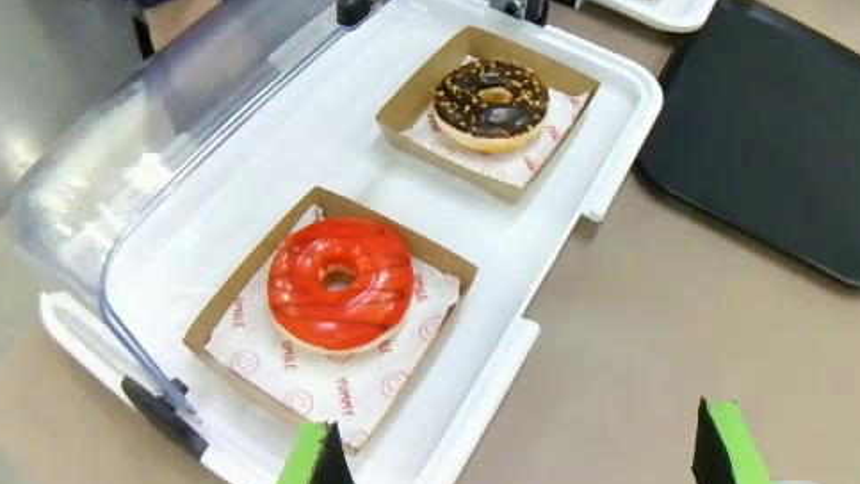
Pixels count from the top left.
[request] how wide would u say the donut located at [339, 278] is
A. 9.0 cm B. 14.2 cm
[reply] A.
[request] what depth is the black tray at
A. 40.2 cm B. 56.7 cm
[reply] B.
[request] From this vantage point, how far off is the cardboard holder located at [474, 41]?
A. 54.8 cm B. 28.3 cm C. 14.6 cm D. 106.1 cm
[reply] A.
